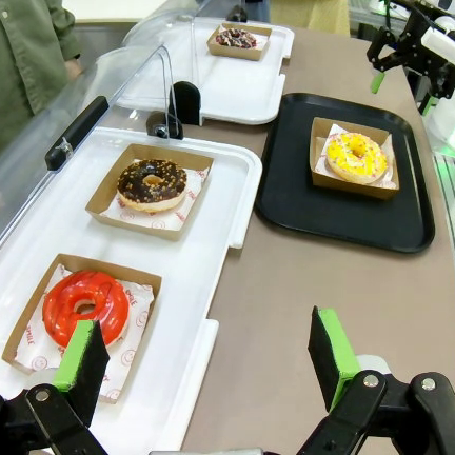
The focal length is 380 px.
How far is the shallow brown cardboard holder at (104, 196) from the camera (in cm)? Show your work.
Actual size ≈ 13.5 cm
Edges: (104, 178), (200, 201)
Size in pixels = √((200 - 104)² + (201 - 178)²) = 99 px
Depth = focal length × actual size / size in pixels = 380 × 13.5 / 99 = 51.8 cm
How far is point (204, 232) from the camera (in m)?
0.479
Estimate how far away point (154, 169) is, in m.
0.527
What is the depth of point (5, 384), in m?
0.347
